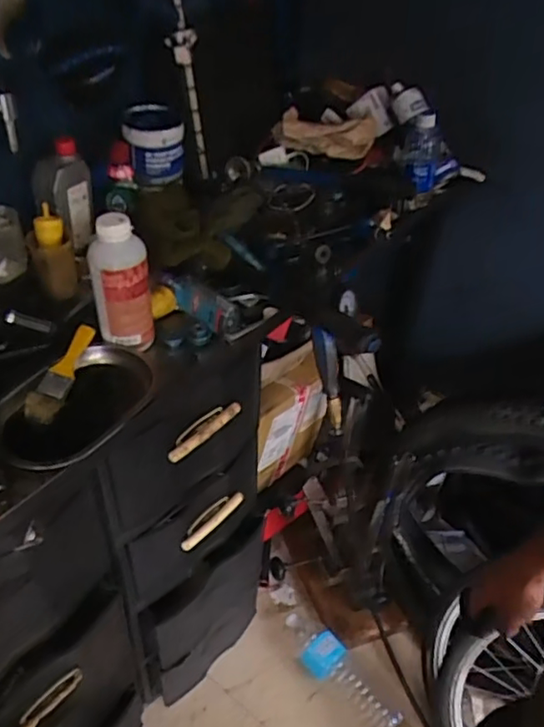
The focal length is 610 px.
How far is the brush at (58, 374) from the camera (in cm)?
77.4
